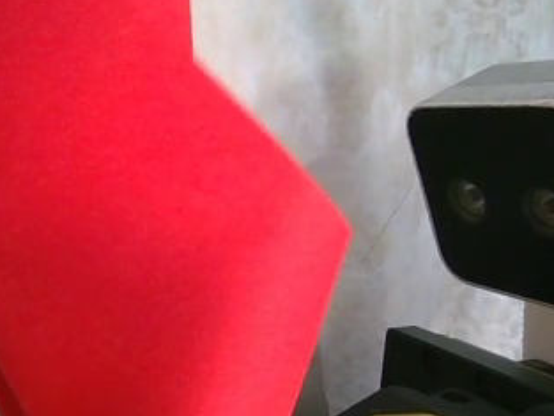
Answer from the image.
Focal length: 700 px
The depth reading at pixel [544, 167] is 119 millimetres.
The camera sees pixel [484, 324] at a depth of 330 millimetres.
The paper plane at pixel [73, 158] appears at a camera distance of 76 millimetres.
